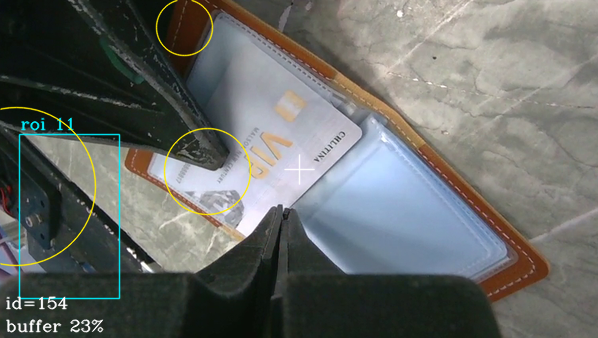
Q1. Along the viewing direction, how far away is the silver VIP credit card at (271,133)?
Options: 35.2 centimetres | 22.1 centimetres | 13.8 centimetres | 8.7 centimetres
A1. 13.8 centimetres

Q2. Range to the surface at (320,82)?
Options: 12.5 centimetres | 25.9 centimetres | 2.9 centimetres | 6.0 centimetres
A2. 12.5 centimetres

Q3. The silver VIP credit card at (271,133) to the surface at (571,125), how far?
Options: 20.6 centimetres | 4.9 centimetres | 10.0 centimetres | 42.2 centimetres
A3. 10.0 centimetres

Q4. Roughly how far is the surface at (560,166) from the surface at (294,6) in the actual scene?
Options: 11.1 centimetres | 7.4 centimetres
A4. 11.1 centimetres

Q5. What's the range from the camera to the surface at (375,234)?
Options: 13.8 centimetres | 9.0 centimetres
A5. 13.8 centimetres

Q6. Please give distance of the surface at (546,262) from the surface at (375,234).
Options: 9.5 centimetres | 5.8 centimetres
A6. 5.8 centimetres

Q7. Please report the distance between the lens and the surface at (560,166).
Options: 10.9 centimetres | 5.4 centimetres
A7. 10.9 centimetres

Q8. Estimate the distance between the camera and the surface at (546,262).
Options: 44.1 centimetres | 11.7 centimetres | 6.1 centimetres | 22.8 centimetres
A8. 11.7 centimetres

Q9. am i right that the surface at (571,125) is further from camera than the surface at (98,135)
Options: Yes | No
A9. No

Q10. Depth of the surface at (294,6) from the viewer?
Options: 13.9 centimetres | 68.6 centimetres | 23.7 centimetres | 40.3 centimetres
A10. 13.9 centimetres

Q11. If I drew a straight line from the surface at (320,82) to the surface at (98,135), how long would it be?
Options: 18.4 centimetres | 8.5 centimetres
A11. 8.5 centimetres

